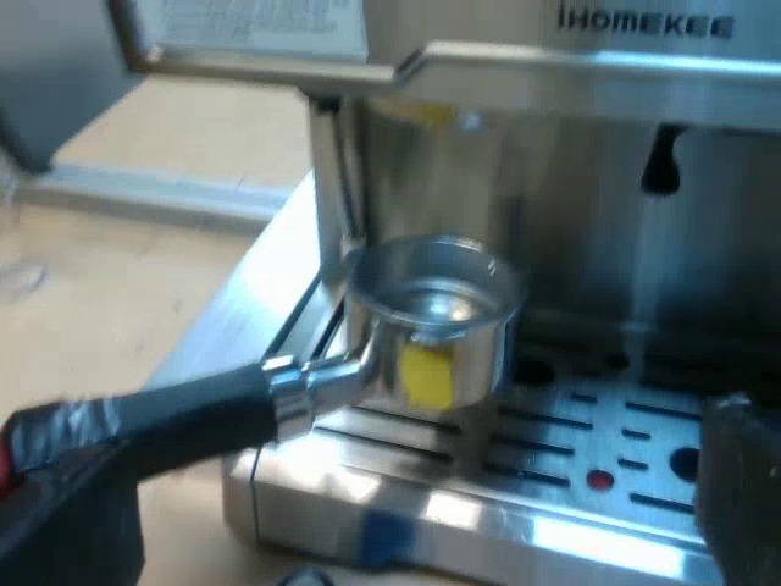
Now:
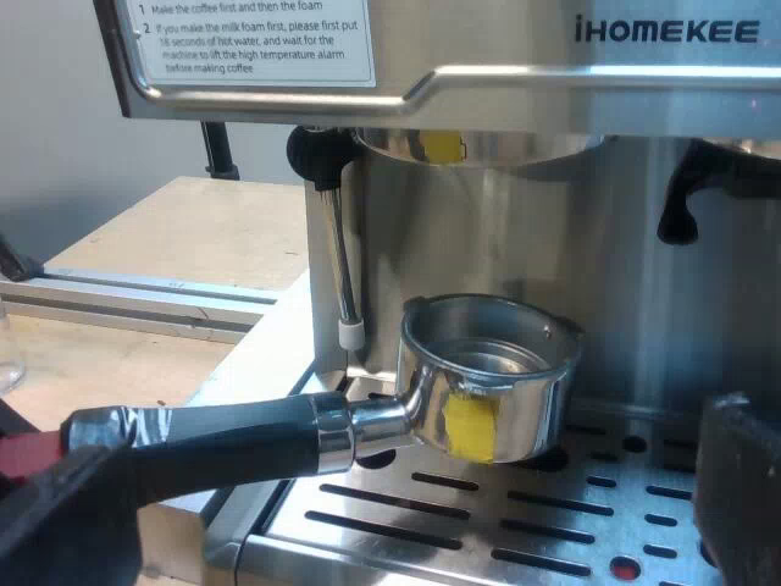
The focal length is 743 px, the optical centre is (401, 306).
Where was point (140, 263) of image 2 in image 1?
[150, 155]
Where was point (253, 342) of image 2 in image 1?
[263, 249]
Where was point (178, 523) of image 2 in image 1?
hidden
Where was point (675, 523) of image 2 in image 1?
[649, 437]
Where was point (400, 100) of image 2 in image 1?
[391, 75]
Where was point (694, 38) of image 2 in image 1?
[672, 31]
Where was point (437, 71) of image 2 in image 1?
[426, 49]
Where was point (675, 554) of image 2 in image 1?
[646, 468]
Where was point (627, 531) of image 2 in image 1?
[604, 445]
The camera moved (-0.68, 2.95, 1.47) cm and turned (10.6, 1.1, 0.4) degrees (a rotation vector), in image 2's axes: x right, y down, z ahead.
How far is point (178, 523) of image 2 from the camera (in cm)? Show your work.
Match in image 1: hidden, so can't triangulate
Depth by eye ≈ 33.0 cm
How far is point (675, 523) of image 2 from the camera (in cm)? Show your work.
Match in image 1: (649, 437)
Lens distortion: small
Corrected for the turn = (649, 437) rotated by (-10.6, -1.1, -0.4) degrees = (647, 582)
Shift in y = 582 − 523 = 59 px
Pixels from centre = 582 − 306 = 276 px
Depth = (focal length × move down − pixels from centre × move ahead) / shift = (743 × 2.95 − 276 × 1.47) / 59 = (2191.85 − 405.72) / 59 = 1786.13 / 59 = 30.3 cm
